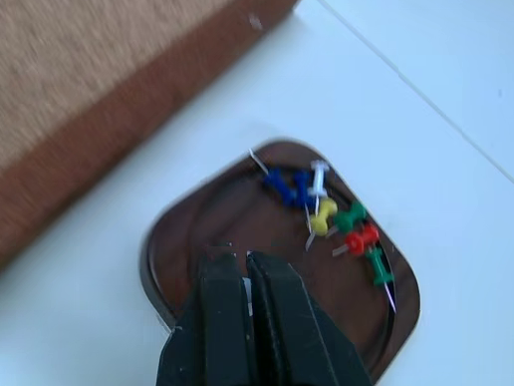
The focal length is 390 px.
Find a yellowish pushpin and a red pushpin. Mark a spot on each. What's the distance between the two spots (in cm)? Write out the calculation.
Yellowish pushpin: pixel (328, 209), depth ≈ 15.2 cm
Red pushpin: pixel (357, 242), depth ≈ 15.2 cm
Gap across the image ≈ 1.7 cm
Depth gap = 15.2 - 15.2 = 0.0 cm
Total distance = sqrt(gap across the image^2 + depth gap^2) = sqrt(1.7^2 + 0.0^2) = 1.7 cm
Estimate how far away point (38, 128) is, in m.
0.123
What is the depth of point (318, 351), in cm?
6.2
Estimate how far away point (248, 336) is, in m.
0.065
